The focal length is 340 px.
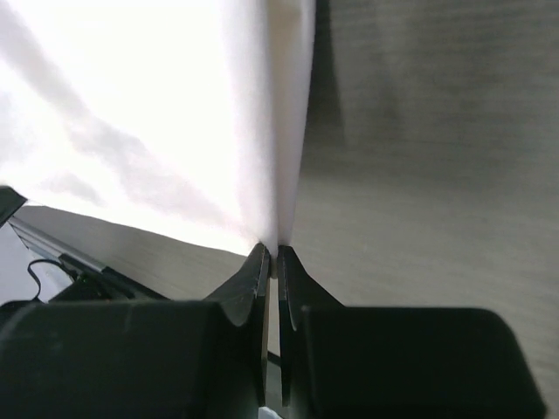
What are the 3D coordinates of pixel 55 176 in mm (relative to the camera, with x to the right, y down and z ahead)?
(-162, -23, 243)

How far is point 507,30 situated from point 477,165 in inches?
1.83

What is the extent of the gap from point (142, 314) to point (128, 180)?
188 mm

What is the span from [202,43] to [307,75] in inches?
1.74

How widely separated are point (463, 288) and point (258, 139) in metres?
0.12

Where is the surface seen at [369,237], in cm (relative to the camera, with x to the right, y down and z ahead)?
(4.6, 1.5, 18.0)

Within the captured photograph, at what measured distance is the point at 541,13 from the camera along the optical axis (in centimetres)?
9.8

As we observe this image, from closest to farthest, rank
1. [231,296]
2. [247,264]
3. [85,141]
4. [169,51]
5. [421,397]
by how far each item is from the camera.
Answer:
[421,397], [231,296], [247,264], [169,51], [85,141]

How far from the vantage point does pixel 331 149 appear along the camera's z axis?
6.42 inches

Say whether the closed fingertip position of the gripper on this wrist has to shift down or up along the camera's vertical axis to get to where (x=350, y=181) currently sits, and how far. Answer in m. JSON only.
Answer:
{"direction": "up", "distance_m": 0.032}

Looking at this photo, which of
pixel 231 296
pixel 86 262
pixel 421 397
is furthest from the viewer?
pixel 86 262

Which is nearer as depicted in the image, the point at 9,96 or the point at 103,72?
the point at 103,72

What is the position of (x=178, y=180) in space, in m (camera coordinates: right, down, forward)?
(-0.054, -0.015, 0.181)

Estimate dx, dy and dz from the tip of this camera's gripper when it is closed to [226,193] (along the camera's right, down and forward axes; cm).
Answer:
(-2.3, -2.6, 1.5)

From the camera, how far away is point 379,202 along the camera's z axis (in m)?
0.16

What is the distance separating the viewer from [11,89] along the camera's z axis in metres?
0.22

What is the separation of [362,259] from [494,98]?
10.5cm

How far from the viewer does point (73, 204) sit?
24.9 centimetres

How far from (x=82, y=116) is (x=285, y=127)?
136mm

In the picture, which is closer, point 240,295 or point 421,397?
point 421,397

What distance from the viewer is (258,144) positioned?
0.454ft

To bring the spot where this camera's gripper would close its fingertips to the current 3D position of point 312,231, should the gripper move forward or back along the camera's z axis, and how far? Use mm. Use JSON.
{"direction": "forward", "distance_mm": 53}

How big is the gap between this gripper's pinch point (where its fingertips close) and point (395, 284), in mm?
79

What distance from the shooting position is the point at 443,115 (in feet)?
0.42

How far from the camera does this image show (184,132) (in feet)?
0.54

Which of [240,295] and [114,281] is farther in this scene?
[114,281]

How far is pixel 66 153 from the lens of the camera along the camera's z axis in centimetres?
22.4
